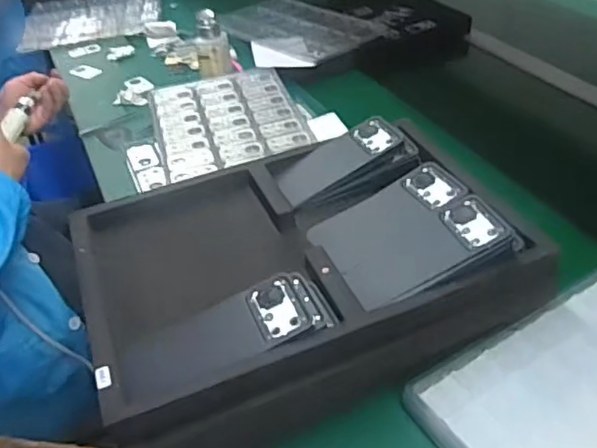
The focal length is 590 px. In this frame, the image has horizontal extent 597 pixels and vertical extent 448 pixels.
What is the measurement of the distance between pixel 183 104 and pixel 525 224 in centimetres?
64.6

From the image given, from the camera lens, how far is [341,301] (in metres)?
0.519

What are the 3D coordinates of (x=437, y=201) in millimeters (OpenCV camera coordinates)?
(143, -24, 592)

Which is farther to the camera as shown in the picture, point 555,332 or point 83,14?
point 83,14

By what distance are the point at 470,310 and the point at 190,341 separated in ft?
0.837

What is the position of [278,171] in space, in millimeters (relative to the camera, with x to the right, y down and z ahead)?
(-22, -62, 693)

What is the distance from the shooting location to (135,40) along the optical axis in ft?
4.362

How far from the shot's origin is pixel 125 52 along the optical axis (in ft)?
4.193

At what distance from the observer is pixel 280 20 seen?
1.255m

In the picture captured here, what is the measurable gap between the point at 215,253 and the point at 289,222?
0.282ft

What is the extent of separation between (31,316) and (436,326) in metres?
0.711

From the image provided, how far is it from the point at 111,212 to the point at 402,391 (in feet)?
1.219

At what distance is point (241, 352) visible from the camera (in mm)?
489

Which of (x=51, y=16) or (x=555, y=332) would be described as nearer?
(x=555, y=332)

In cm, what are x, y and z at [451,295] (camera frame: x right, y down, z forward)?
(14.0, 6.4, 52.5)

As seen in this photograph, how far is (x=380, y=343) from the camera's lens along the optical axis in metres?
0.519

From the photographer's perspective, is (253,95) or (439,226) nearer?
(439,226)

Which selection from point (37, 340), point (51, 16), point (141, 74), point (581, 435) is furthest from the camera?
point (51, 16)

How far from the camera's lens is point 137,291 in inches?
22.53

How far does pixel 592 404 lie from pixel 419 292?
178mm

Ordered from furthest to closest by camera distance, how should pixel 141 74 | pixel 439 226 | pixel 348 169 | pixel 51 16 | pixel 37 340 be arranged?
pixel 51 16 → pixel 141 74 → pixel 37 340 → pixel 348 169 → pixel 439 226

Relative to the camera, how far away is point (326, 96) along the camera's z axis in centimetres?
104.2

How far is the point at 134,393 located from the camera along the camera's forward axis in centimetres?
47.1
